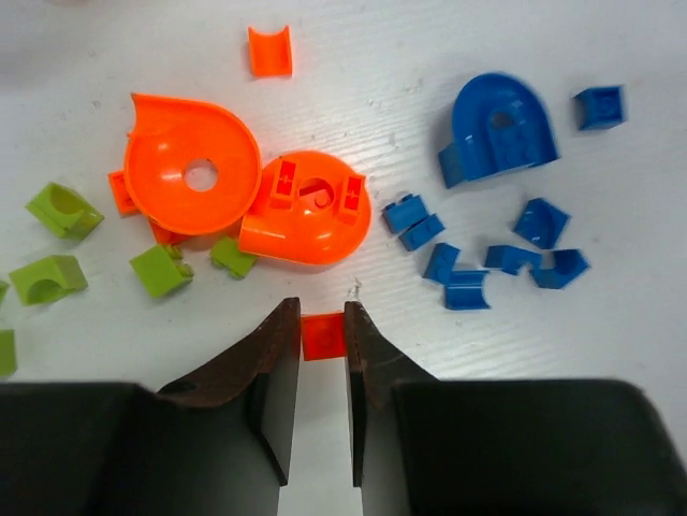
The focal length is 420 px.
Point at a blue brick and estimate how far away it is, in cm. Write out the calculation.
Position in the image: (444, 255)
Opposite edges: (435, 280), (448, 244)
Apparent size = √((448 − 435)² + (280 − 244)²) = 38 px
True size ≈ 1.5 cm
Distance from the camera = focal length × true size ÷ apparent size = 420 × 1.5 ÷ 38 = 16.6 cm
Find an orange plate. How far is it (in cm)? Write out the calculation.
Position in the image: (177, 133)
Opposite edges: (125, 160), (260, 176)
Apparent size = √((260 − 125)² + (176 − 160)²) = 136 px
True size ≈ 4.6 cm
Distance from the camera = focal length × true size ÷ apparent size = 420 × 4.6 ÷ 136 = 14.2 cm
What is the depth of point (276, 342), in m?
0.103
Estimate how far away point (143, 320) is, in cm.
16.2
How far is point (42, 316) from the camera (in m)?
0.158
